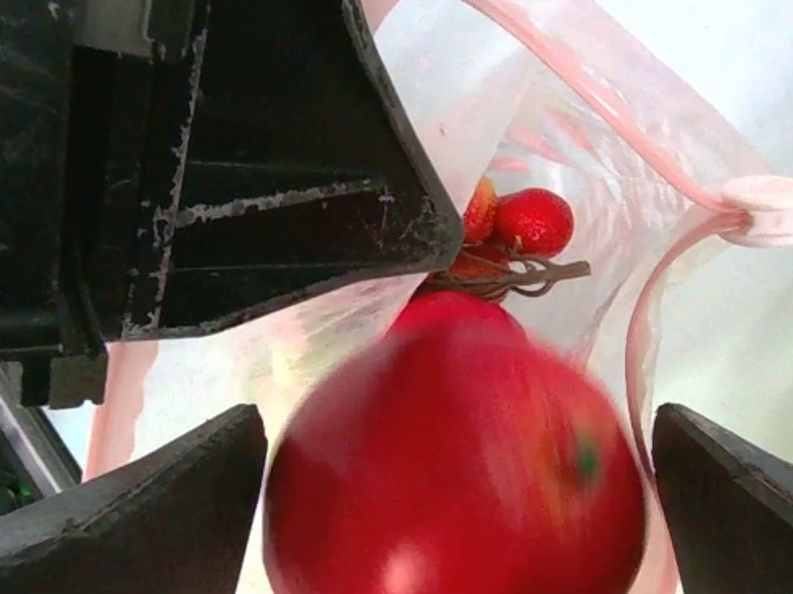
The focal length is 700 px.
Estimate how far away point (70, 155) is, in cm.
8.6
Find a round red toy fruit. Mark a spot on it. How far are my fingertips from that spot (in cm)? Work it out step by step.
Where the fingertips would meet: at (457, 419), depth ≈ 14.9 cm
Round red toy fruit: at (456, 493), depth ≈ 11.6 cm
Ahead = object depth - fingertip depth = 11.6 - 14.9 = -3.3 cm
Right of the fingertips ≈ 0.0 cm
Down from the fingertips ≈ 0.9 cm
Distance = √(ahead² + right² + down²) = √((-3.3)² + 0.0² + 0.9²) = 3.4 cm
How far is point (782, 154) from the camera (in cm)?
42.1
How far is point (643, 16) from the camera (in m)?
0.455
